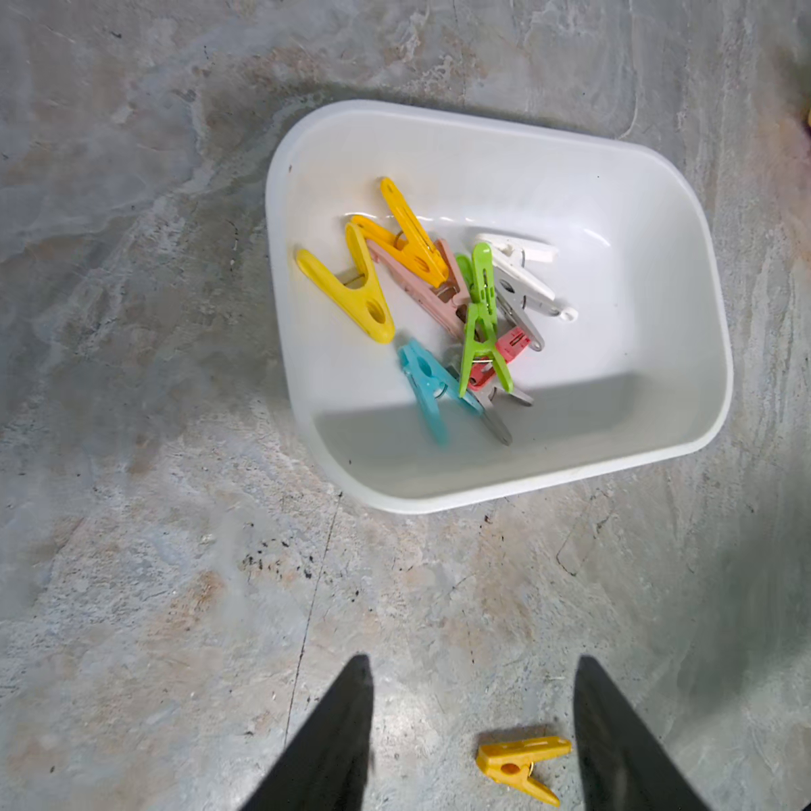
From the camera's viewpoint, the farther of the box at (626, 295) and the worktop at (43, 422) is the box.
The box at (626, 295) is roughly 16.7 cm across.
The estimated distance from the box at (626, 295) to the worktop at (43, 422) is 33.1 cm.
